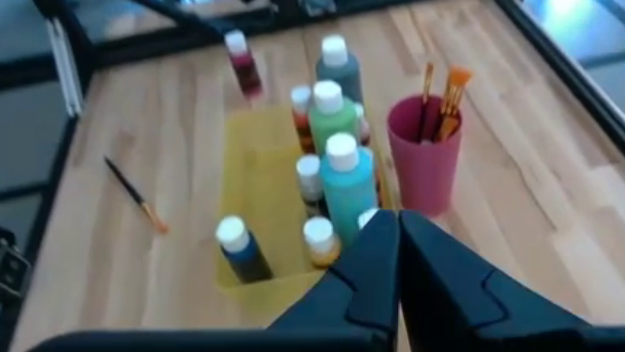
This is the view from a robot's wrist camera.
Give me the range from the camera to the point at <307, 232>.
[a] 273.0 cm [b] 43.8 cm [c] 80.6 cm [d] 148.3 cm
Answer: b
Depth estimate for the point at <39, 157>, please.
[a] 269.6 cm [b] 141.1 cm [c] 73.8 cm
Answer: c
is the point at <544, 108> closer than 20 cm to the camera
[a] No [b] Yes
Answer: a
